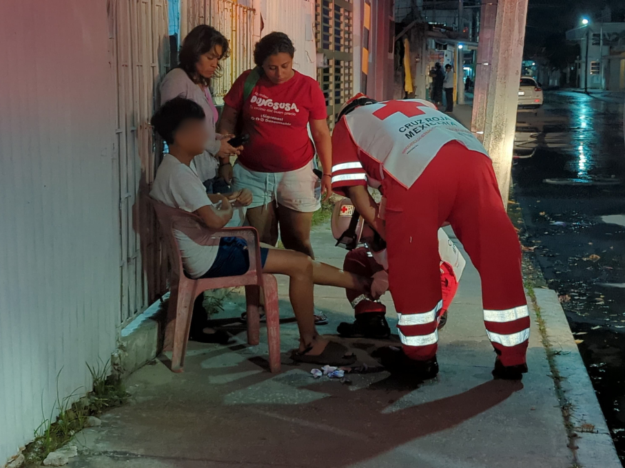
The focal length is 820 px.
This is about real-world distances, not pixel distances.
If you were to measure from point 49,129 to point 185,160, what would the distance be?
38.1 inches

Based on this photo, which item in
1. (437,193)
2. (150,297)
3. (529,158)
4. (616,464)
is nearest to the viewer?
(616,464)

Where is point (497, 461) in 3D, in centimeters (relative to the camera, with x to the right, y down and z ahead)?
(75, 92, 328)

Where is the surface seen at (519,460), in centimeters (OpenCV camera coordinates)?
(84, 92, 329)

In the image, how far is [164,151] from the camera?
4.86 m

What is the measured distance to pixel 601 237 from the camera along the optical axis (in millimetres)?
8673

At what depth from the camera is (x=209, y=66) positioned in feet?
15.2

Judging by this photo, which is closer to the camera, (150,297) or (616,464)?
(616,464)

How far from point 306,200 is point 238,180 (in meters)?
0.46

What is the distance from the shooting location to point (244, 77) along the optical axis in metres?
5.16

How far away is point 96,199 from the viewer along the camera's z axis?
3722mm

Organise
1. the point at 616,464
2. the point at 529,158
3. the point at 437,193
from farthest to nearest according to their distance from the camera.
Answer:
the point at 529,158, the point at 437,193, the point at 616,464

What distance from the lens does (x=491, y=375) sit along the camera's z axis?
426cm

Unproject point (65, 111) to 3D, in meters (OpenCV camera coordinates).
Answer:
(-1.03, -0.51, 3.40)

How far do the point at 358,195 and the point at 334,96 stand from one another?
7764 millimetres

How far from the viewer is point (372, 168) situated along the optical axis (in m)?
4.24

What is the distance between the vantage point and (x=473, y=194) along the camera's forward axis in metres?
3.95

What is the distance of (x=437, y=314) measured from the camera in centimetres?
409

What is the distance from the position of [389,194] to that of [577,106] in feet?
127

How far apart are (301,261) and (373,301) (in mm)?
735

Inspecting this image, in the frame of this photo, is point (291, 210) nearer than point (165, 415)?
No

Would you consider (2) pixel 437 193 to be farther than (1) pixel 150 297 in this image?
No

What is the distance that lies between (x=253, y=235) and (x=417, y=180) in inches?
35.3
